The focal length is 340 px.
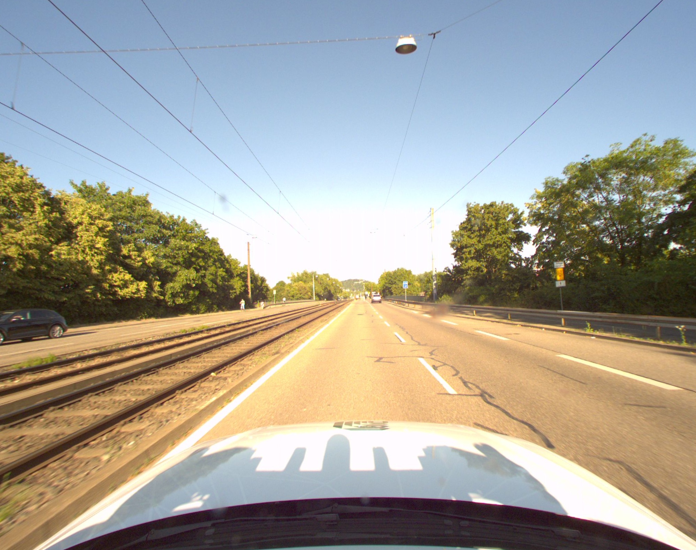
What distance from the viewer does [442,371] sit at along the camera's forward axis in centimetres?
648

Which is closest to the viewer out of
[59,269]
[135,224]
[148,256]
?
[59,269]

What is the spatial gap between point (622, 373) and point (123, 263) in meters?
36.7

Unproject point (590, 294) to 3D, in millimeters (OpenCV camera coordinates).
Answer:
(12040, 951, 16281)

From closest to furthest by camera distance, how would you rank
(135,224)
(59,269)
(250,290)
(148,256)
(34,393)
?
(34,393)
(59,269)
(148,256)
(135,224)
(250,290)

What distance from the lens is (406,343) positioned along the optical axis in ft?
34.4

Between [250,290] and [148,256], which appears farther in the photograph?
[250,290]

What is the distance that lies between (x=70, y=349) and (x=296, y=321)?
37.2 feet

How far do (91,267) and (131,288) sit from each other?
138 inches

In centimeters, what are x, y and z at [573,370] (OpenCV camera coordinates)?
(440, 183, 635)

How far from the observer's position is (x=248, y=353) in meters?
9.02

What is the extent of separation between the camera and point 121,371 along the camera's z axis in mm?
7208

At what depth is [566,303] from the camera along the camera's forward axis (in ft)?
59.5

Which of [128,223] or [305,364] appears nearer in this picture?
[305,364]

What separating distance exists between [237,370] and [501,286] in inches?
910

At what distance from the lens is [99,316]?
1138 inches

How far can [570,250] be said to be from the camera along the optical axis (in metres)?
22.2

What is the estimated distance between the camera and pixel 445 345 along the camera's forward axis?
978 cm

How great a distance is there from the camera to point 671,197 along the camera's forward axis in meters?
20.6

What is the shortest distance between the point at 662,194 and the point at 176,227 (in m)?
48.8

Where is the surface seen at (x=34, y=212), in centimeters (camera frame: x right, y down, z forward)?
(-2233, -435, 2480)

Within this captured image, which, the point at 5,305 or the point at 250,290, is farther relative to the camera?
the point at 250,290

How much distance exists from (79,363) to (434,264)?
40205mm
